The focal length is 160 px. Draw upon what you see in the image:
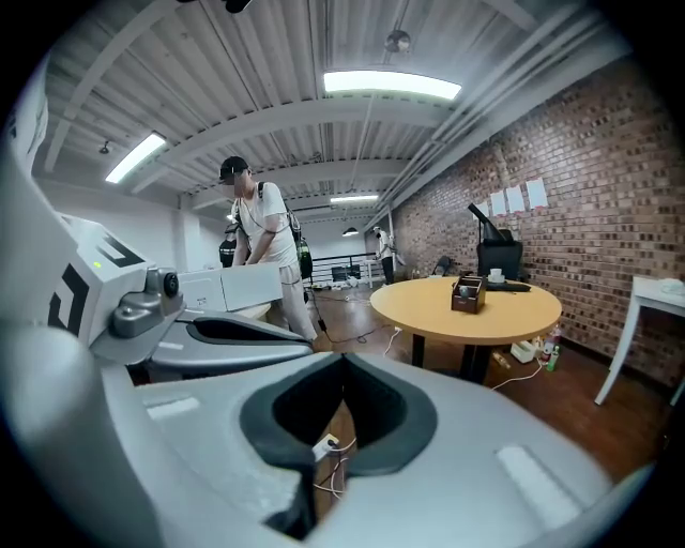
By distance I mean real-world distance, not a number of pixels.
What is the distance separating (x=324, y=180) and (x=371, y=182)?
165.3 centimetres

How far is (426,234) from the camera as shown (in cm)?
334.7

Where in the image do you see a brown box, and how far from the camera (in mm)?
(468, 292), 506 mm

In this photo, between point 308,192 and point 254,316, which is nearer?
point 254,316

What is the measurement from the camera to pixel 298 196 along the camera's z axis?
14.891ft

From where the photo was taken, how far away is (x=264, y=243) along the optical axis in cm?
102.0

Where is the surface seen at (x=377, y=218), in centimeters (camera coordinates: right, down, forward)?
(105.8, -178.0, 510.1)

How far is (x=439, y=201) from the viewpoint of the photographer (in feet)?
8.852

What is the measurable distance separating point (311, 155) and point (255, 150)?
41.18 inches

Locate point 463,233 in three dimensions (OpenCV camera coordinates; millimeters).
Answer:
(1911, -629, 2217)

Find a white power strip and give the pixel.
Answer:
[323,444]

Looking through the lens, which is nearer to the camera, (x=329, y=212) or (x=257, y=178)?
(x=257, y=178)

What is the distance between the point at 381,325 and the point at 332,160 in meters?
3.224

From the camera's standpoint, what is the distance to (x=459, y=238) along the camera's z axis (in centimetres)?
233.1

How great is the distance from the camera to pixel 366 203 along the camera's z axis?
194.73 inches

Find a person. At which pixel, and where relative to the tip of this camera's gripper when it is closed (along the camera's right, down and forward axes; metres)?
(262,230), offset (-0.564, -0.346, 0.921)

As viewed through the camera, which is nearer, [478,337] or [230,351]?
[230,351]

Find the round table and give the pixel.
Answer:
(514, 311)

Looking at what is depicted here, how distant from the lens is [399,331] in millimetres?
1899

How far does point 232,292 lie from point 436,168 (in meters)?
3.606

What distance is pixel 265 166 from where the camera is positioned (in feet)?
8.865
